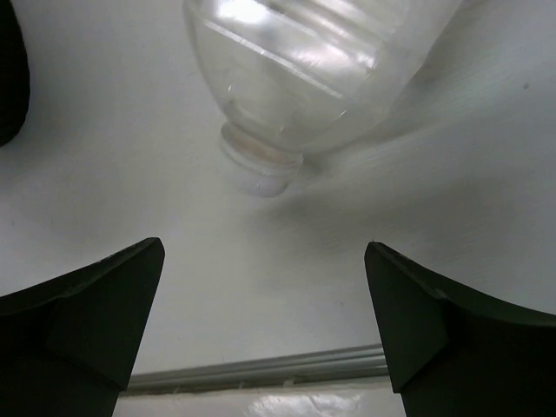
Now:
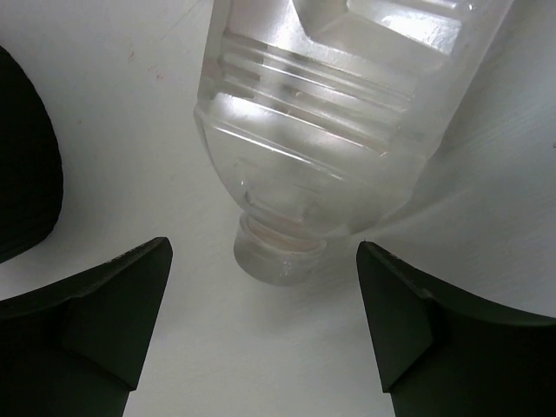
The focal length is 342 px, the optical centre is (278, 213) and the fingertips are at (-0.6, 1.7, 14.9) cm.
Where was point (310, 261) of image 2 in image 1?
[288, 174]
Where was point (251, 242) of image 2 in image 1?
[232, 152]
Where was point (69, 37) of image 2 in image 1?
out of view
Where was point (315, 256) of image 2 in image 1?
[293, 170]
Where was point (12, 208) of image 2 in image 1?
out of view
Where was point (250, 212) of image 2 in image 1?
[233, 120]
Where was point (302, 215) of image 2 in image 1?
[284, 126]
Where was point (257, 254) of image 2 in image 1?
[237, 164]
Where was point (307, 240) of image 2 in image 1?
[286, 152]
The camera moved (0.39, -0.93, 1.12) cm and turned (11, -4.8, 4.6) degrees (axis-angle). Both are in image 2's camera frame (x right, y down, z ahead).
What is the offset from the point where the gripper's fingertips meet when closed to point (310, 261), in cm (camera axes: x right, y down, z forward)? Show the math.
Match in image 1: (288, 174)
Lens distortion: small
Corrected for the turn = (288, 174) rotated by (-11, 4.8, -4.6) degrees = (316, 238)
Parallax in y = 238 - 261 = -23 px
Pixels from centre = 238 - 213 = 25 px
Depth = (focal length * move down - pixels from centre * move ahead) / parallax = (342 * (-0.93) - 25 * 1.12) / (-23) = (-318.06 - 28) / (-23) = -346.06 / (-23) = 15.0 cm
Right of the camera = (x - centre x) * depth / focal length = (310 - 278) * 15.0 / 342 = 1.4 cm
Down from the camera = (y - centre y) * depth / focal length = (261 - 213) * 15.0 / 342 = 2.1 cm
From the fingertips = (right, down, depth) - fingertips = (1.4, 2.1, 15.0) - (-0.6, 1.7, 14.9) = (2.0, 0.4, 0.1) cm
Between the fingers? maybe
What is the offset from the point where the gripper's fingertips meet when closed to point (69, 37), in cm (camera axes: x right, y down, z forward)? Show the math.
Match in image 1: out of view, so can't triangulate
Depth by eye ~ 21.2 cm
Right of the camera ~ -13.1 cm
Down from the camera ~ -11.1 cm
From the fingertips = (right, down, depth) - fingertips = (-13.1, -11.1, 21.2) - (-0.6, 1.7, 14.9) = (-12.5, -12.8, 6.3) cm
Between the fingers? no
